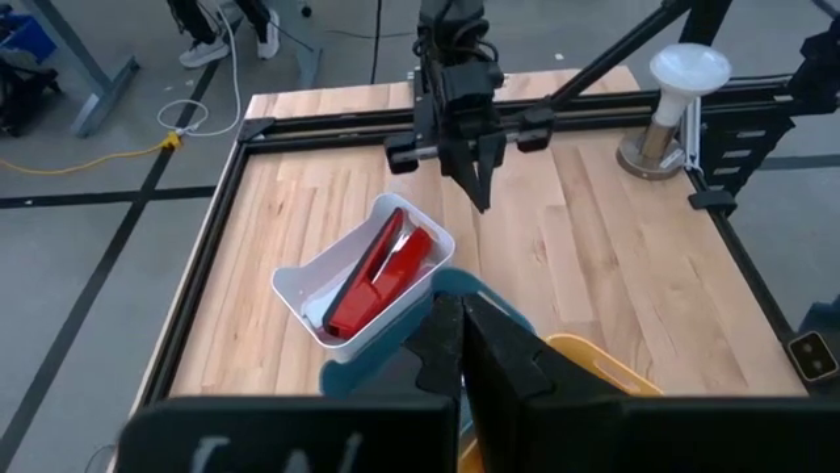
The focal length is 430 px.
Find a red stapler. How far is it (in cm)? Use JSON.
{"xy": [386, 268], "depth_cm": 51.1}
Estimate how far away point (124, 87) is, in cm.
260.4
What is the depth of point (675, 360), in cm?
48.7
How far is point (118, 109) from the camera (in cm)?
245.9
